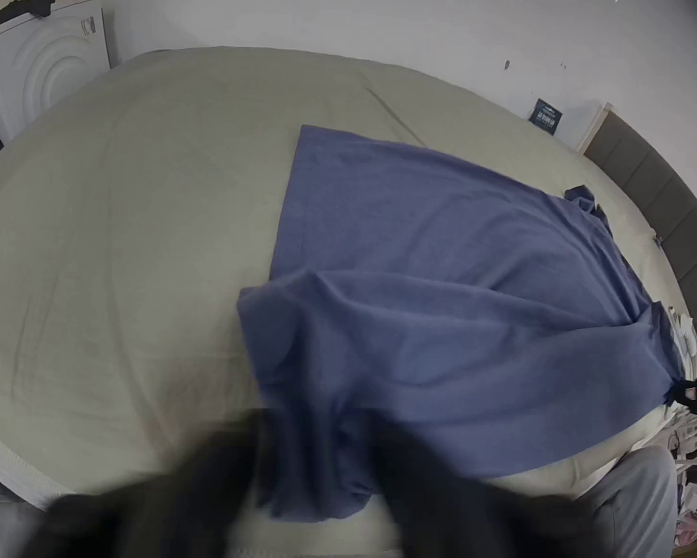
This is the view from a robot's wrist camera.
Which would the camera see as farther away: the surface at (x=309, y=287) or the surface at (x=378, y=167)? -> the surface at (x=378, y=167)
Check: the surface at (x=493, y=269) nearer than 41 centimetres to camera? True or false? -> true
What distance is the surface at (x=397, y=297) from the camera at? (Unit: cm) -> 18.6 centimetres
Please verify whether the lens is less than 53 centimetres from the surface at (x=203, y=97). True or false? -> true
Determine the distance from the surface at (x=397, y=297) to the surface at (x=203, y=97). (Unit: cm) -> 43.0 centimetres
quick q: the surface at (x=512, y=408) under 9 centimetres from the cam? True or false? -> false
